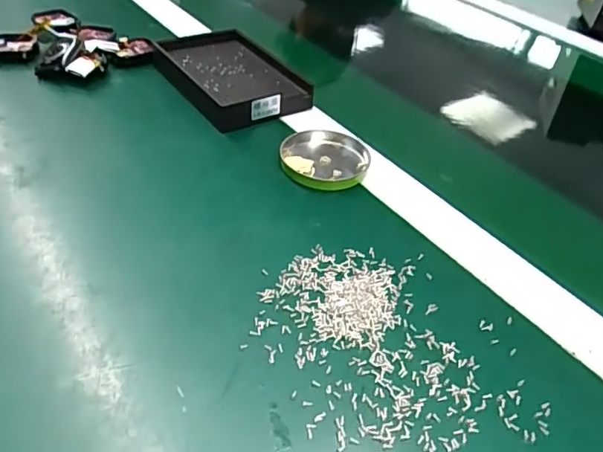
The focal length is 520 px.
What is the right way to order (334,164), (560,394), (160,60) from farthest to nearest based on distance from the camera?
(160,60) > (334,164) > (560,394)

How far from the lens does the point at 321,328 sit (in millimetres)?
274

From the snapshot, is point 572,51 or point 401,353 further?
point 572,51

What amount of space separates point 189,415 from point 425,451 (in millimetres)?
106

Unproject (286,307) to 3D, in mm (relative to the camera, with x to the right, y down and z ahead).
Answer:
(-8, 44, 282)

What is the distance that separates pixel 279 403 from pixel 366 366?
0.158 feet

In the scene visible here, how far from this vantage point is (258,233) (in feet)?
1.068

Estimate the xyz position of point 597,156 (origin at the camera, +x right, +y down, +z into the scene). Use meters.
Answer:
(0.444, -0.104, 0.778)

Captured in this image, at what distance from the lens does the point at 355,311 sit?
283mm

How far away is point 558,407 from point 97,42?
44.7cm

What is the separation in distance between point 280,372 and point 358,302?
0.202ft

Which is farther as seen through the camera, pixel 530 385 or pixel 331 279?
pixel 331 279

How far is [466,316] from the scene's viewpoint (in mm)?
289

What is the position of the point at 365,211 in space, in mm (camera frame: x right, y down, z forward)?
(43, -10, 350)

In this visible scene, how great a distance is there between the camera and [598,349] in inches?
11.00

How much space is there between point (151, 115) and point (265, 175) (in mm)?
121

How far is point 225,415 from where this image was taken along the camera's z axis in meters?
0.234

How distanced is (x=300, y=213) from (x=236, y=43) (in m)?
0.238

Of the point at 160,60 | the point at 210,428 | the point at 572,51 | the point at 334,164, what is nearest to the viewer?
the point at 210,428

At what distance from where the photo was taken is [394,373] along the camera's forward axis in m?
0.257

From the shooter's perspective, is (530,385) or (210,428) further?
(530,385)

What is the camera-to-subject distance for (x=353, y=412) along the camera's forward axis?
239 mm

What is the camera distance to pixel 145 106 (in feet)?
1.415
